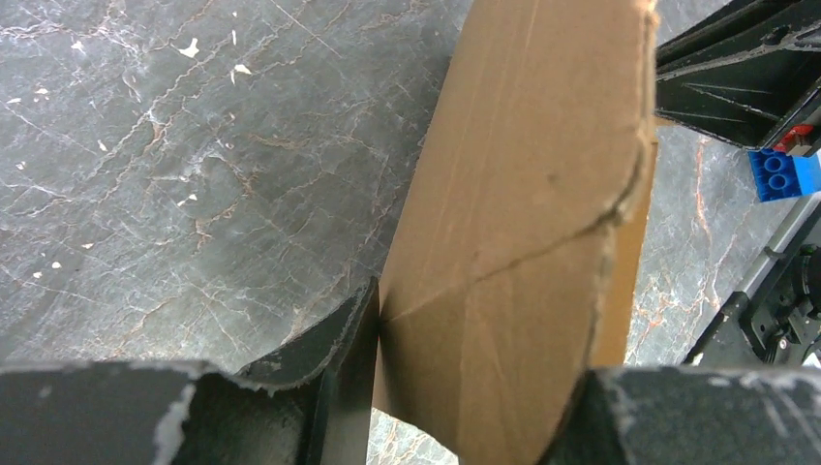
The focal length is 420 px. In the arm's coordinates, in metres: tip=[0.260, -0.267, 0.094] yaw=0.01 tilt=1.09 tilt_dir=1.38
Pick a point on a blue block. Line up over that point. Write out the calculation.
Blue block: pixel (788, 174)
Where the gripper would land: (355, 292)
Offset right in the picture ~ 0.378 m
Offset up in the picture ~ 0.103 m
Picture right, in the arm's axes = (cos(yaw), sin(yaw)) = (cos(0.01), sin(0.01)) = (1.000, 0.010)
Picture up, in the arm's axes = (-sin(yaw), cos(yaw)) = (-0.010, 1.000)
Move = offset right * picture right + offset up * picture up = 0.378 * (1.000, 0.010) + 0.103 * (-0.010, 1.000) = (0.377, 0.107) m
Target = tip + move = (0.260, -0.267) + (0.377, 0.107) = (0.637, -0.160) m
Distance to move = sqrt(0.377**2 + 0.107**2) = 0.392 m
Lined up already (within 0.02 m)? 0.392 >= 0.02, so no
